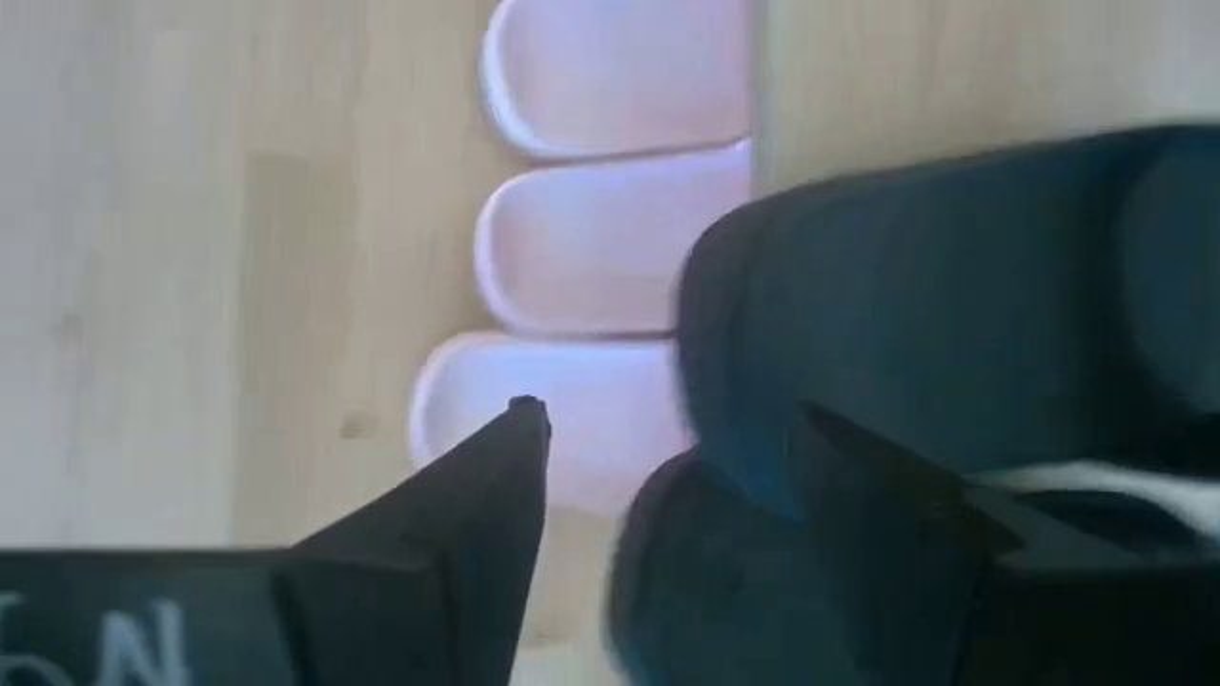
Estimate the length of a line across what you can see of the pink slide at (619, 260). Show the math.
Actual span ≈ 8.1 cm
Edges: (606, 163), (629, 333)
Span in the image = √((629 − 606)² + (333 − 163)²) = 172 px
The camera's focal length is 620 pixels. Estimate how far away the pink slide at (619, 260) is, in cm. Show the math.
Depth = focal length × actual span ÷ span in the image = 620 × 8.1 ÷ 172 = 29.2 cm
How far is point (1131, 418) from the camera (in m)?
0.181
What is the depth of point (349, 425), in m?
0.298
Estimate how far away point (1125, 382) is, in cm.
18.2
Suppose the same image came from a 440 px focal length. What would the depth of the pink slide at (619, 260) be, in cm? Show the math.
Depth = focal length × actual span ÷ span in the image = 440 × 8.1 ÷ 172 = 20.7 cm
